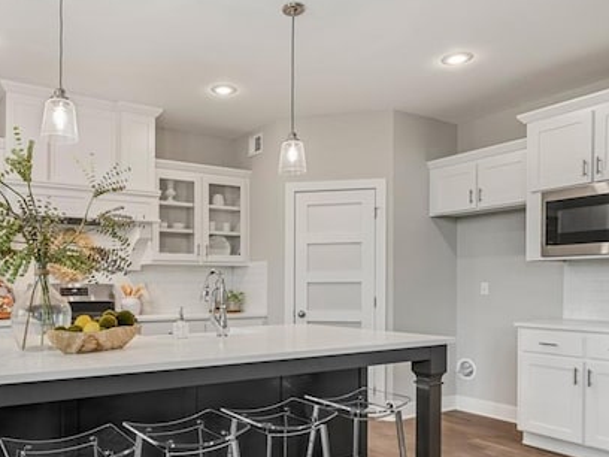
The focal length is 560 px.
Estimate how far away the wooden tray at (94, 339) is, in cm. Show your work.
Edge pixels: (48, 337), (139, 333)
Physical size ≈ 36.6 cm
Apparent size = √((139 − 48)² + (337 − 333)²) = 91 px
Distance = focal length × physical size / apparent size = 560 × 36.6 / 91 = 225.2 cm
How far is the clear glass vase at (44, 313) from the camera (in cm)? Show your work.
Edge pixels: (36, 267), (36, 350)
Physical size ≈ 35.0 cm
Apparent size = 350 − 267 = 83 px
Distance = focal length × physical size / apparent size = 560 × 35.0 / 83 = 236.1 cm
